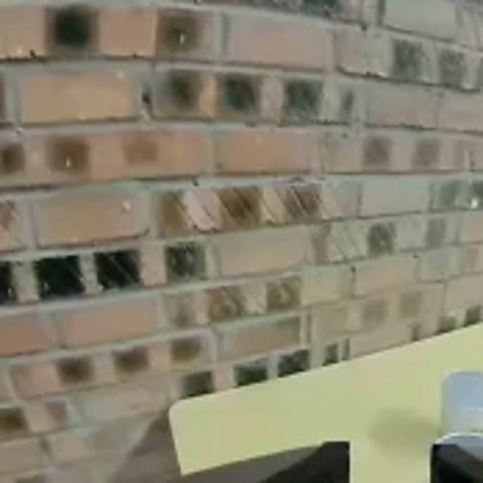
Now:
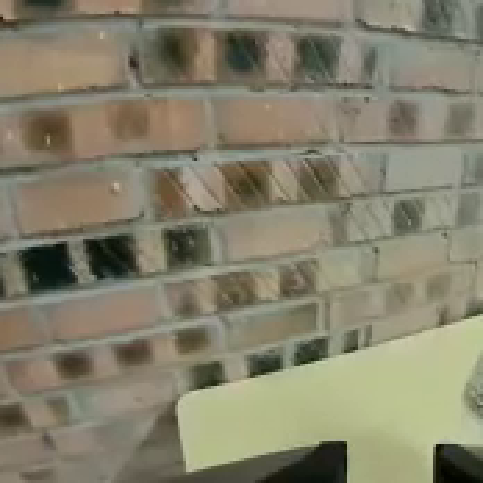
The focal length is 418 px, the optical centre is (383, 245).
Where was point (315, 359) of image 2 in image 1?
[298, 370]
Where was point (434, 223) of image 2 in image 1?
[405, 245]
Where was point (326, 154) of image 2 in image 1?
[309, 181]
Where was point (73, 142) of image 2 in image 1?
[90, 166]
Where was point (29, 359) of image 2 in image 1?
[33, 363]
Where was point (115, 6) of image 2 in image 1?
[132, 50]
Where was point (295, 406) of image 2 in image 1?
[282, 414]
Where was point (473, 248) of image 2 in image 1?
[441, 268]
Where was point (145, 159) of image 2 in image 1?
[153, 183]
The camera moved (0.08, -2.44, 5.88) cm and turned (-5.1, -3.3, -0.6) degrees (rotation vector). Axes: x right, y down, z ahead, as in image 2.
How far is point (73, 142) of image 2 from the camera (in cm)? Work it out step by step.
In image 1: (90, 166)
Lens distortion: too large to triangulate
Estimated depth ~ 30.0 cm
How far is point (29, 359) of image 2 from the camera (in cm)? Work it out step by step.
In image 1: (33, 363)
Lens distortion: too large to triangulate
Estimated depth ~ 35.0 cm
